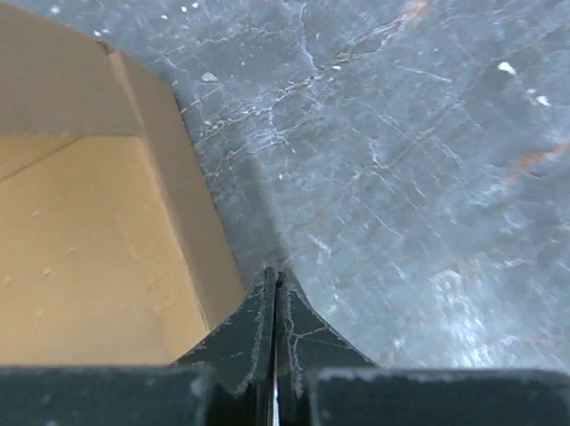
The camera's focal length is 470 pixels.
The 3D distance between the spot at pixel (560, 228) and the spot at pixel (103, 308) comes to 256 mm.
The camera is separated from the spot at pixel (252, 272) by 264 mm.
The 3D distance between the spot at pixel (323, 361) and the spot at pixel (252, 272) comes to 187 mm.
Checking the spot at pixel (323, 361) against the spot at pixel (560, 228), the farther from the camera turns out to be the spot at pixel (560, 228).
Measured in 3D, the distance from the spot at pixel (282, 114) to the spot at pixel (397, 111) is 62 mm.
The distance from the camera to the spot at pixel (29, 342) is 295 mm.
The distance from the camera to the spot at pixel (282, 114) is 266 mm.
